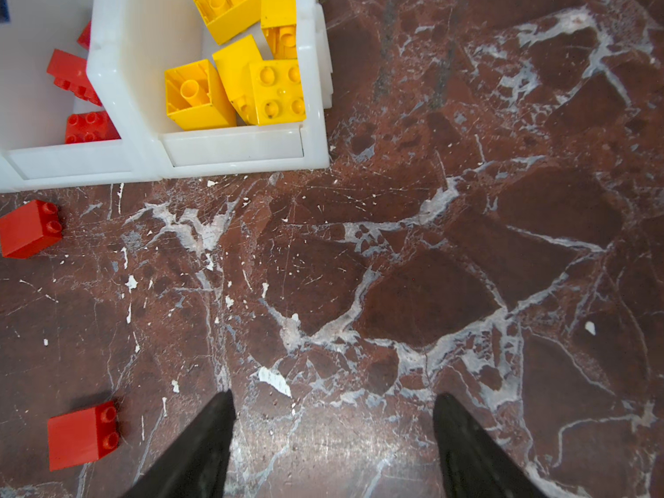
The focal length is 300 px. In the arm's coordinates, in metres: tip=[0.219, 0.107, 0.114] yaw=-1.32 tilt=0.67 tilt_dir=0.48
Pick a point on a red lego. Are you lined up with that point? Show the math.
Red lego: at (29, 226)
Going straight down, the gripper lands at: (355, 346)
Error right in the image ~ -0.254 m
Error up in the image ~ 0.083 m
Image right, in the arm's axes = (cos(yaw), sin(yaw)) = (cos(-1.32), sin(-1.32)) = (0.248, -0.969)
Image up, in the arm's axes = (-sin(yaw), cos(yaw)) = (0.969, 0.248)
Move = error right * image right + error up * image up = -0.254 * (0.248, -0.969) + 0.083 * (0.969, 0.248) = (0.017, 0.267) m
Goal = tip + move = (0.219, 0.107) + (0.017, 0.267) = (0.236, 0.374) m
Distance to move = sqrt(0.017**2 + 0.267**2) = 0.268 m
Lined up (within 0.02 m)? 0.268 >= 0.02, so no
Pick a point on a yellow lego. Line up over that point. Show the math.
Yellow lego: at (198, 108)
Going straight down, the gripper lands at: (355, 346)
Error right in the image ~ -0.094 m
Error up in the image ~ 0.144 m
Image right, in the arm's axes = (cos(yaw), sin(yaw)) = (cos(-1.32), sin(-1.32)) = (0.248, -0.969)
Image up, in the arm's axes = (-sin(yaw), cos(yaw)) = (0.969, 0.248)
Move = error right * image right + error up * image up = -0.094 * (0.248, -0.969) + 0.144 * (0.969, 0.248) = (0.116, 0.127) m
Goal = tip + move = (0.219, 0.107) + (0.116, 0.127) = (0.335, 0.234) m
Distance to move = sqrt(0.116**2 + 0.127**2) = 0.172 m
Lined up before the move (within 0.02 m)? 0.172 >= 0.02, so no
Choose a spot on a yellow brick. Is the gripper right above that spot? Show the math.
Yellow brick: at (275, 76)
Going straight down, the gripper lands at: (355, 346)
Error right in the image ~ -0.038 m
Error up in the image ~ 0.147 m
Image right, in the arm's axes = (cos(yaw), sin(yaw)) = (cos(-1.32), sin(-1.32)) = (0.248, -0.969)
Image up, in the arm's axes = (-sin(yaw), cos(yaw)) = (0.969, 0.248)
Move = error right * image right + error up * image up = -0.038 * (0.248, -0.969) + 0.147 * (0.969, 0.248) = (0.133, 0.073) m
Goal = tip + move = (0.219, 0.107) + (0.133, 0.073) = (0.352, 0.180) m
Distance to move = sqrt(0.133**2 + 0.073**2) = 0.152 m
Lined up (within 0.02 m)? 0.152 >= 0.02, so no
